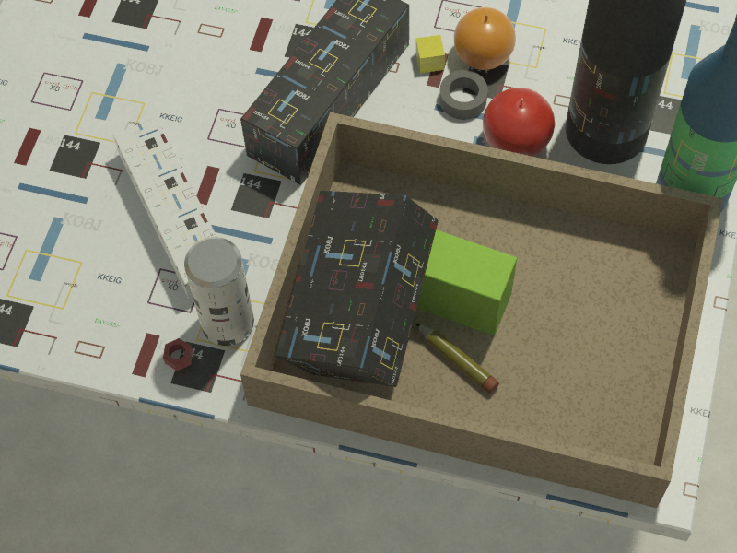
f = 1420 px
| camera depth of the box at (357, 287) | 130 centimetres |
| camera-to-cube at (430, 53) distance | 153 centimetres |
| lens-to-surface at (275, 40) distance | 158 centimetres |
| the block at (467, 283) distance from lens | 134 centimetres |
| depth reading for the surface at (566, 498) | 133 centimetres |
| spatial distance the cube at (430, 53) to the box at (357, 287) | 35 centimetres |
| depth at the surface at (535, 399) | 137 centimetres |
